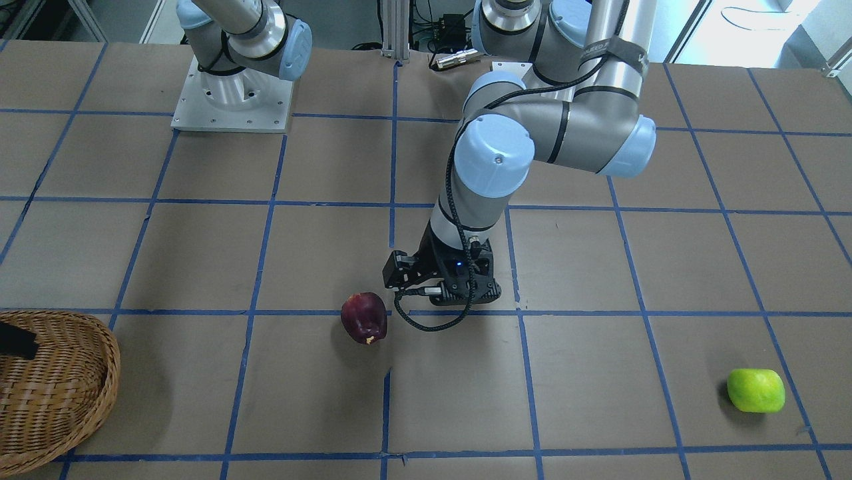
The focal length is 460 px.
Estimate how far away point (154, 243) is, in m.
0.902
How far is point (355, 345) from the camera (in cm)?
81.3
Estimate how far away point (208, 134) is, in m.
1.043
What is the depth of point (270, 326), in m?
0.831
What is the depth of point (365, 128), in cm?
107.0
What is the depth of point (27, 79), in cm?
109.6
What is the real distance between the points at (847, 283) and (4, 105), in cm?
184.5
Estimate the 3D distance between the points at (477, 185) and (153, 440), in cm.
65.6
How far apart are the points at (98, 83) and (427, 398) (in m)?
1.056
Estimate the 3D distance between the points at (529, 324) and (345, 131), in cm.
59.2
